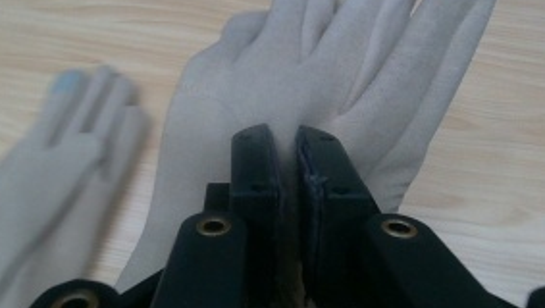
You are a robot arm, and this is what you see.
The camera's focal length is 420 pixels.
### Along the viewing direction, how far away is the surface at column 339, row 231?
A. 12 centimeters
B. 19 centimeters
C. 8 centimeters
C

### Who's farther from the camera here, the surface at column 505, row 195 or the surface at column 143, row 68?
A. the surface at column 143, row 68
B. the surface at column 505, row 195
A

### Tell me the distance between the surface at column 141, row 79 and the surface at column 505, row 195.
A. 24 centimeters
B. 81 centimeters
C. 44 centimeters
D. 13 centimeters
A

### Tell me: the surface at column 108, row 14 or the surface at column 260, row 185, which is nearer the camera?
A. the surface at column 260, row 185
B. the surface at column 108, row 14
A

